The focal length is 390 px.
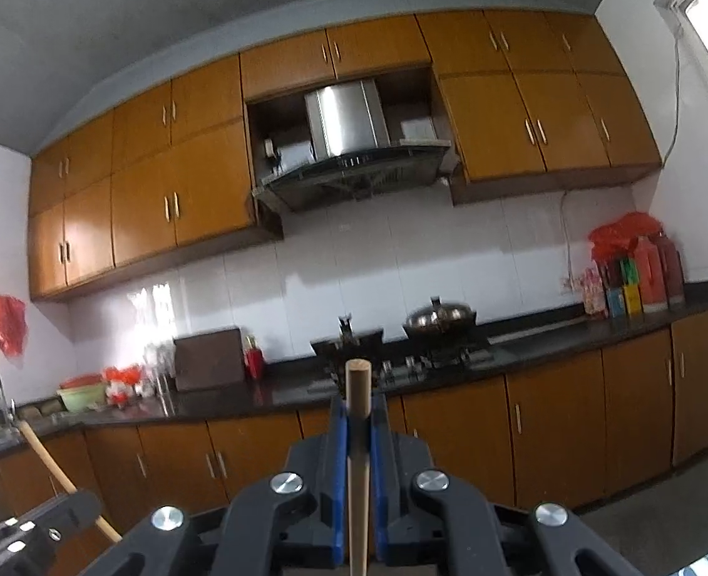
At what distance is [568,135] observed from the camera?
4.832 feet

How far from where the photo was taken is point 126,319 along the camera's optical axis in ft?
6.705

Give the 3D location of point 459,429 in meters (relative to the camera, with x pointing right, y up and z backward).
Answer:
(0.376, -0.498, -1.263)

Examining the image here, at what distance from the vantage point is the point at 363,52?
1586 mm

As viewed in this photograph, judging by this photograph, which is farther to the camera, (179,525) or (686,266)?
(686,266)

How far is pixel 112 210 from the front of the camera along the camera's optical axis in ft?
5.505

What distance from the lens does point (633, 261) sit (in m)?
1.510

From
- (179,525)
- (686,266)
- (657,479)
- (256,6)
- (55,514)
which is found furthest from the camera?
(256,6)

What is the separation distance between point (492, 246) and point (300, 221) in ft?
3.238

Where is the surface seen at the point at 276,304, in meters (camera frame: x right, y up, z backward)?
(-0.395, -0.084, -1.937)

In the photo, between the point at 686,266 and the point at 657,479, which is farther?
the point at 686,266

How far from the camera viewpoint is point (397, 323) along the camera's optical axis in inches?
73.36

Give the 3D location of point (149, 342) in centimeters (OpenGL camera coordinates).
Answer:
(-119.9, -30.2, -201.1)

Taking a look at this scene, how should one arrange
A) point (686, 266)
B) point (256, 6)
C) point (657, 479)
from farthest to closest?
point (256, 6) > point (686, 266) > point (657, 479)

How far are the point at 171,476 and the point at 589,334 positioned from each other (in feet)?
6.071

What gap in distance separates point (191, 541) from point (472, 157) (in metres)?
1.666

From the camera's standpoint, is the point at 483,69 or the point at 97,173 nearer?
the point at 483,69

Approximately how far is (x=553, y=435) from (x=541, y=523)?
145.2cm

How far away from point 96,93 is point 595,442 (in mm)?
3200

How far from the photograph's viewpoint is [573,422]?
1217mm

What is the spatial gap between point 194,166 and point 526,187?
5.171ft

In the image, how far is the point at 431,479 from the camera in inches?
2.95

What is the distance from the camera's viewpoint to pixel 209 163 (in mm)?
1623
